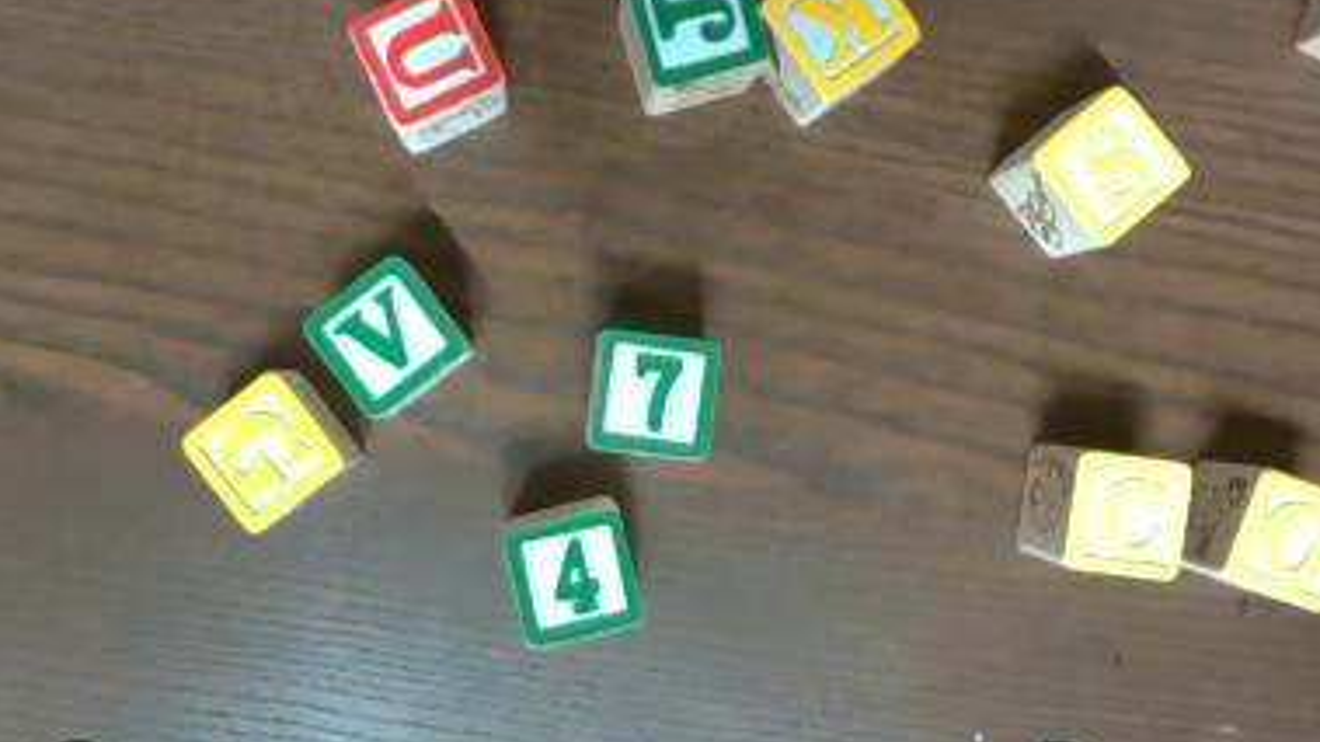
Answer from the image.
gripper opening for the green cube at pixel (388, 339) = 3 cm
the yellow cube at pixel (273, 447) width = 3 cm
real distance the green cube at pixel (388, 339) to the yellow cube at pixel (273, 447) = 4 cm
